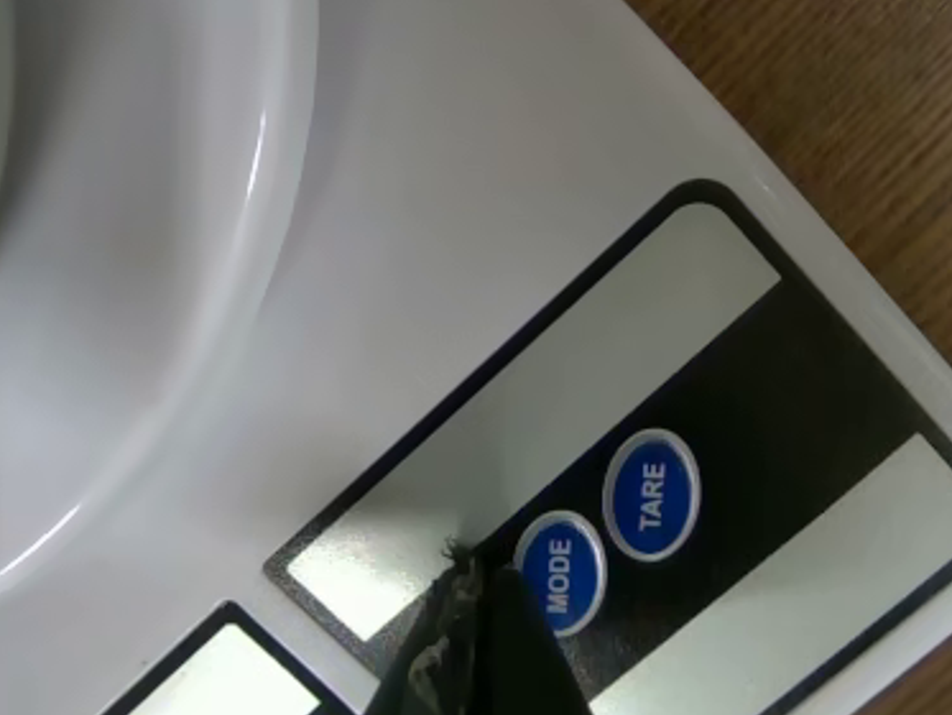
> What is the true length of the TARE button at x=654, y=483, not its size in pixels?
1.6 cm.
> Grasp planning: width of the TARE button at x=654, y=483?
1.1 cm.
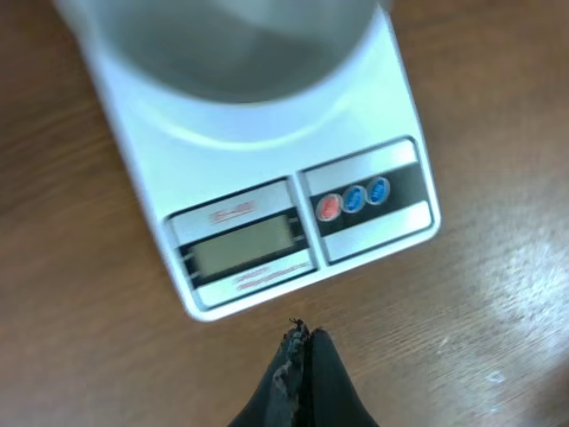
> What is the true length of the display, not its size in pixels?
5.2 cm.
> Grasp planning: width of the display?
1.8 cm.
